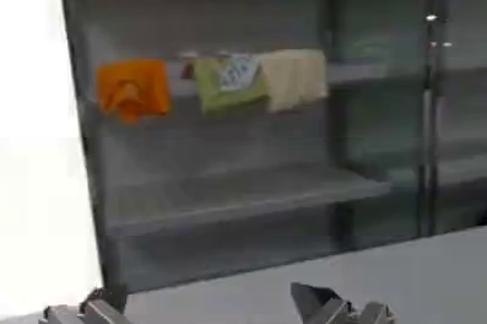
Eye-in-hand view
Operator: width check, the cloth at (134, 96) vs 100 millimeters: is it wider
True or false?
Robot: true
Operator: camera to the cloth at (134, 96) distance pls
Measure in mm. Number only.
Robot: 1029
